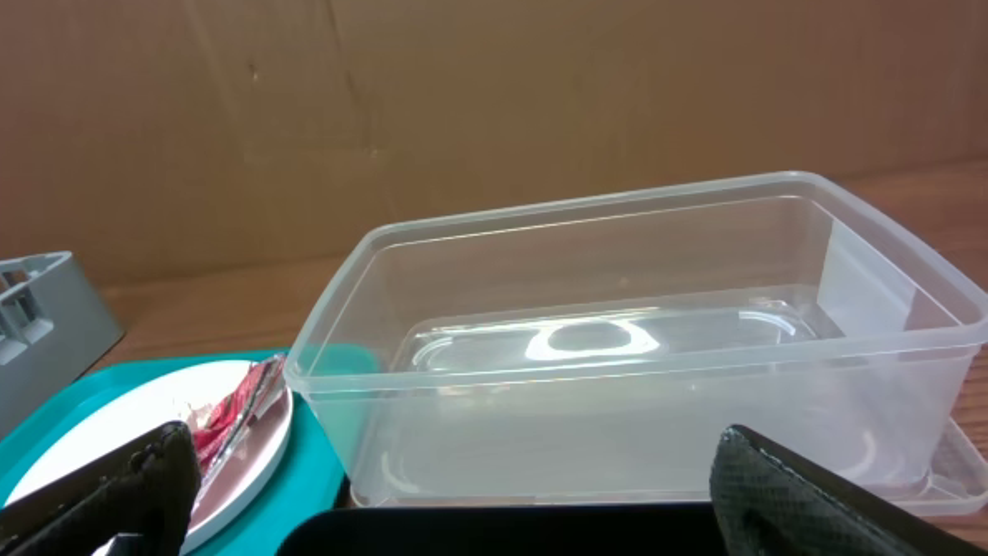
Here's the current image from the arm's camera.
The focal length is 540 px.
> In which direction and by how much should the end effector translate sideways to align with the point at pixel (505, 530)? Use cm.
2.4 cm to the right
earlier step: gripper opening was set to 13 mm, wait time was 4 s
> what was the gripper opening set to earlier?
it was set to 13 mm.
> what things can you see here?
clear plastic container, white plate with a red and clear wrapper, teal tray, grey plastic object, wooden surface
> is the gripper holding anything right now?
no, its fingers are apart and there's nothing gripped between them.
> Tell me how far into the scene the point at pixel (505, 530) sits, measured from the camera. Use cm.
24.4 cm
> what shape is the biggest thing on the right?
it's rectangular with rounded corners and an open top.
